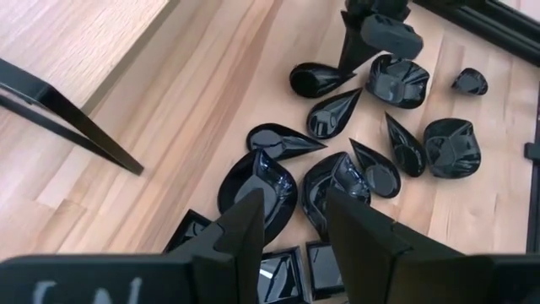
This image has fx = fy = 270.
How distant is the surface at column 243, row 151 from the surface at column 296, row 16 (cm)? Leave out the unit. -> 23.0
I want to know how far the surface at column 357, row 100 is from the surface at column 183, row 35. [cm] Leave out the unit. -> 25.1
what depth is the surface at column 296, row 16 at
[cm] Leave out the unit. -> 41.2
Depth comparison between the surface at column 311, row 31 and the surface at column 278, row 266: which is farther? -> surface at column 311, row 31
